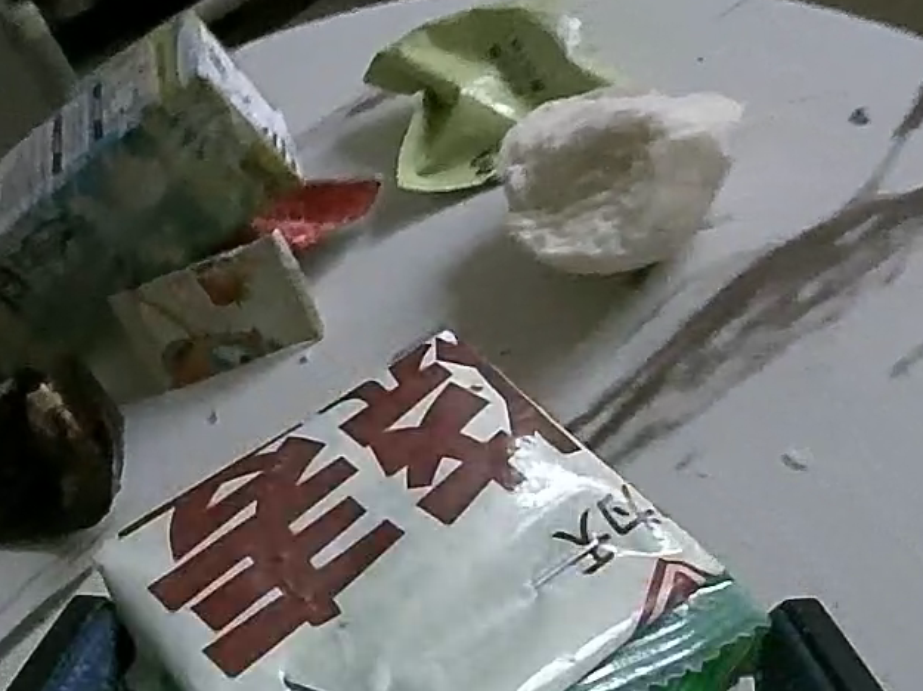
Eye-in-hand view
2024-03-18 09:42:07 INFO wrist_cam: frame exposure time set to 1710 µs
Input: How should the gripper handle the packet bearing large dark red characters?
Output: Hold it gently by its sides so that the packaging and its contents are not crushed.
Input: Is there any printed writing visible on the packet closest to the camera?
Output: Yes, there is.
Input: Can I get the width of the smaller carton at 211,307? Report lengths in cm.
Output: Around 3.0 centimetres, I'd say.
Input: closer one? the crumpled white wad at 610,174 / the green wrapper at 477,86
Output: That's the crumpled white wad.
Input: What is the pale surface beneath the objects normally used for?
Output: Supporting items placed upon it.
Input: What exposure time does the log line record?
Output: 1710 µs
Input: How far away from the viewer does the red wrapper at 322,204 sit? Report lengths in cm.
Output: 25.9 centimetres from the camera.
